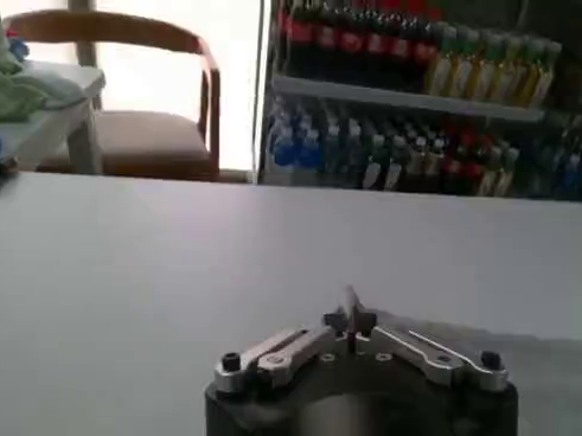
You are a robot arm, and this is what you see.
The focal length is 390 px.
If I'm looking through this camera, how far away is the surface at [241, 260]? [meters] Reply in plain English.

From the lens, the surface at [241, 260] is about 0.33 metres away.

Guess how far the surface at [394, 309] is from the lens. [meters] Reply in plain English.

Along the camera's viewing axis, the surface at [394, 309] is 0.30 metres out.

I need the actual distance from the surface at [362, 143] to the surface at [241, 260], not the on-screen one. [meters] Reply in plain English.

Measured point to point, the surface at [362, 143] and the surface at [241, 260] are 0.97 metres apart.

